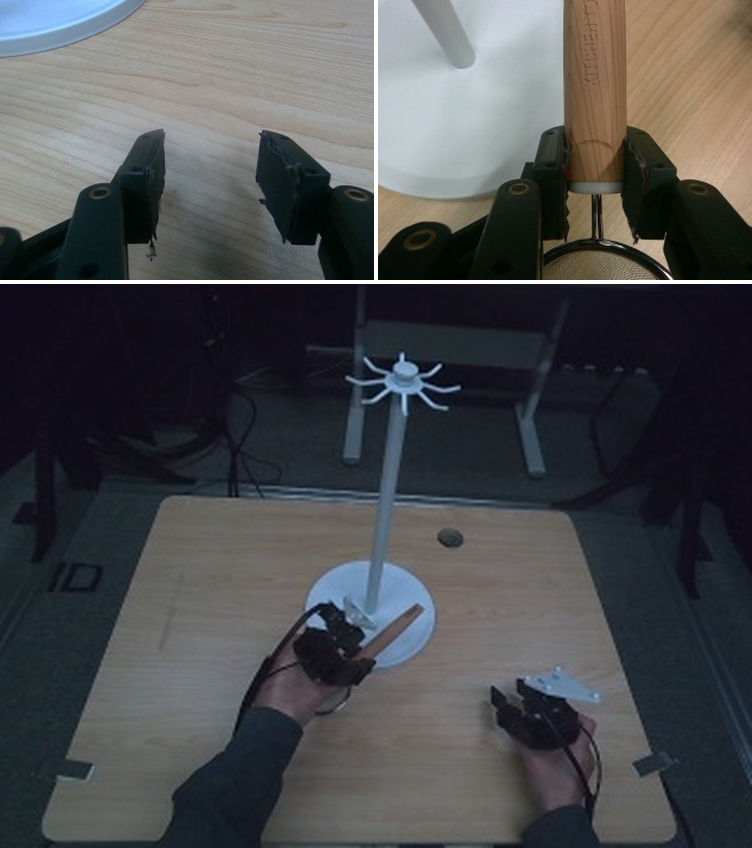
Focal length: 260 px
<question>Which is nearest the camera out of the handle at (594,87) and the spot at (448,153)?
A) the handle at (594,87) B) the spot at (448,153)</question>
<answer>A</answer>
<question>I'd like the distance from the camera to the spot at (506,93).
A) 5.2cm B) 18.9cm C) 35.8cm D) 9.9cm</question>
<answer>B</answer>
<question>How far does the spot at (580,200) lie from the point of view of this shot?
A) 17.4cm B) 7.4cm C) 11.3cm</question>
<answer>A</answer>
